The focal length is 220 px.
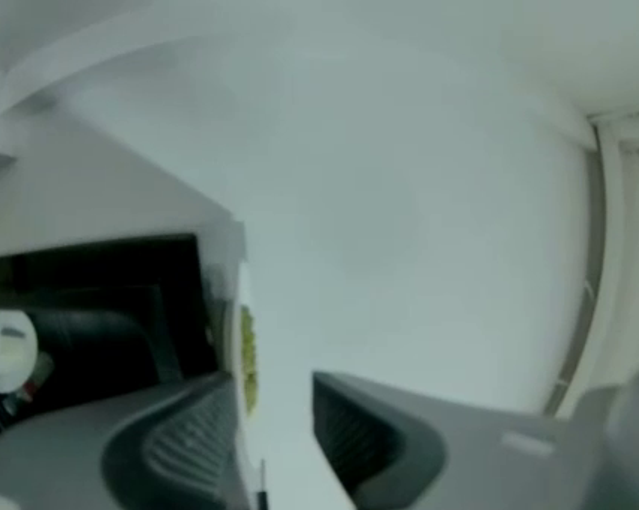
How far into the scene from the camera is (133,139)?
0.34m

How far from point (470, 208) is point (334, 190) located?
37.7 cm

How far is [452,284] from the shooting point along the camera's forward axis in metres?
0.57

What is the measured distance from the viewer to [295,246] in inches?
17.89

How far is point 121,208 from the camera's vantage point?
0.35 meters

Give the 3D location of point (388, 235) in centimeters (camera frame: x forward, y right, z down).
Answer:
(50.1, 15.3, -4.3)

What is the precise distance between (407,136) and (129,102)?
0.62 meters

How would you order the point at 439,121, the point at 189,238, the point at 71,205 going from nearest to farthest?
the point at 189,238, the point at 71,205, the point at 439,121

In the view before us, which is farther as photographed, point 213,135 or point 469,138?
point 469,138

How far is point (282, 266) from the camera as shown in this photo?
45.3cm

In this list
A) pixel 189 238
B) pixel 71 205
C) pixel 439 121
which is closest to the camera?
pixel 189 238

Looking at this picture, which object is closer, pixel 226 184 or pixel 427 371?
pixel 226 184

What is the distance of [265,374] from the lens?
0.47 metres

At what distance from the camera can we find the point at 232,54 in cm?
36.4

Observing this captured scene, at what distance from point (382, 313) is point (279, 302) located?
0.24m

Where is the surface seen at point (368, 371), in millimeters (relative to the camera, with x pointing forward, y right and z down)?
(538, 132, 293)

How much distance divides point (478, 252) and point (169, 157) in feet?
2.56

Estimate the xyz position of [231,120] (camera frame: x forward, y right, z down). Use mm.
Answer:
(392, -167, -275)

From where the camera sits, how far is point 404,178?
1.620ft

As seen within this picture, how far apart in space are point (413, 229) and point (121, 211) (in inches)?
25.34

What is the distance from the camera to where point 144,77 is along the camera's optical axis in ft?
1.07

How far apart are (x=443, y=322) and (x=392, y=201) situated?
0.35 metres

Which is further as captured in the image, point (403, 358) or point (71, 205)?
point (403, 358)
